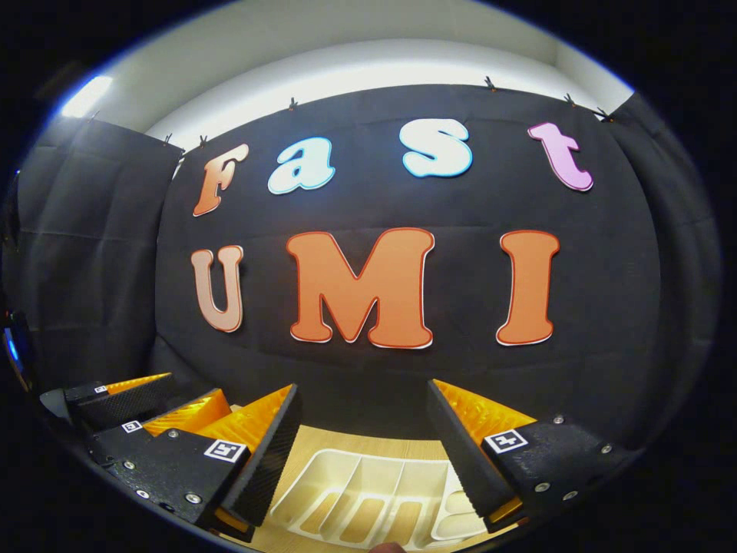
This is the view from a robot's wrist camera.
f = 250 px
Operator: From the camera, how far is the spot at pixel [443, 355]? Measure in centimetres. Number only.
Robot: 50.3
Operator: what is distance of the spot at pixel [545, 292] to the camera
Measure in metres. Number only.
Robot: 0.438
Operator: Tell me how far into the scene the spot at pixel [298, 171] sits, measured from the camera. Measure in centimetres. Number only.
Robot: 62.5
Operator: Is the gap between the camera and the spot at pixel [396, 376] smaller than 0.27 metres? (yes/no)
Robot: no
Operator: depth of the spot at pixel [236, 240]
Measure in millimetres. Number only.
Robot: 660
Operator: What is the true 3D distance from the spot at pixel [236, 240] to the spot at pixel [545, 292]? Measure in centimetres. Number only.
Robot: 83.3
